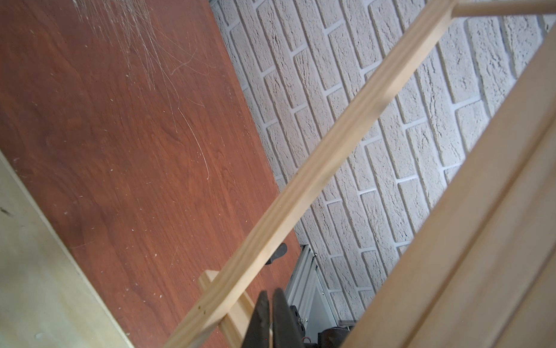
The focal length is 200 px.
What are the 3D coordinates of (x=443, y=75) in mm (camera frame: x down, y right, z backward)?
(-190, 345, -434)

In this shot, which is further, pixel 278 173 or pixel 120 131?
pixel 278 173

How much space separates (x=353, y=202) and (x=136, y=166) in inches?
19.70

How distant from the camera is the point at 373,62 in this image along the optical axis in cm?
47.2

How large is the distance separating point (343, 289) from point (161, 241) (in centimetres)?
58.7

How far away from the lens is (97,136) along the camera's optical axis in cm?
20.7

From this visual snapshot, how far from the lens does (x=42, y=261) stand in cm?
14.6

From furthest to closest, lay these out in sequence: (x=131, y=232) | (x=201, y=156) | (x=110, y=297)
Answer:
(x=201, y=156)
(x=131, y=232)
(x=110, y=297)

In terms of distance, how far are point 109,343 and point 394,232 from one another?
0.59 metres

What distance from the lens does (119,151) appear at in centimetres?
22.1

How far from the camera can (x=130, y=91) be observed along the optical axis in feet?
0.84

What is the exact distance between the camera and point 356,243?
57.9cm

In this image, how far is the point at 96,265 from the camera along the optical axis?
0.17 meters

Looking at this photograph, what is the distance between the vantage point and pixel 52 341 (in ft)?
0.45

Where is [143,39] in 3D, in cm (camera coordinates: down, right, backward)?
(-18.7, -20.0, -30.1)

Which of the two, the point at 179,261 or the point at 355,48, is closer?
the point at 179,261

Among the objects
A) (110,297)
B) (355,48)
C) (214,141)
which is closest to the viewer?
(110,297)

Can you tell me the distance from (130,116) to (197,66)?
0.20 metres

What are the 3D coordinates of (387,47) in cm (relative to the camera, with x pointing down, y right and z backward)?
(-25.9, 23.9, -45.6)

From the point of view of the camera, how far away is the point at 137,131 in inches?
9.72

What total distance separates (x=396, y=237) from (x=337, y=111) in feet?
1.14

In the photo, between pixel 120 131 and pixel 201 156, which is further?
pixel 201 156

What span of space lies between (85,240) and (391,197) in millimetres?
578
